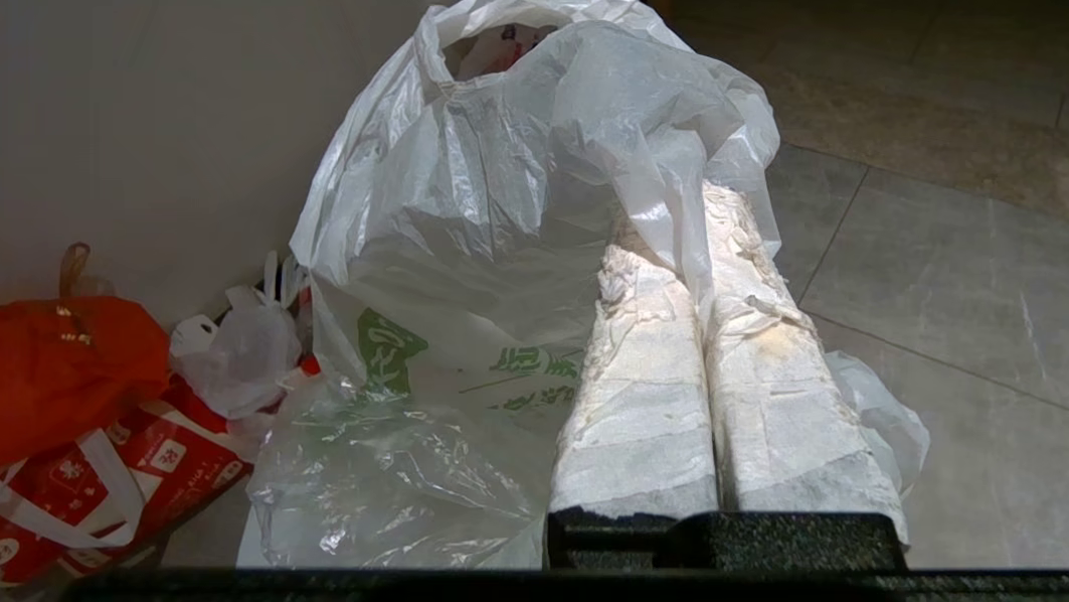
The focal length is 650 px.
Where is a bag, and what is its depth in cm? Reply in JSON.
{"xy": [102, 489], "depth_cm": 70.8}
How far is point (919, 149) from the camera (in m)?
1.22
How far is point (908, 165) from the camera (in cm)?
118.9
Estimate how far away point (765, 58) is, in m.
1.49
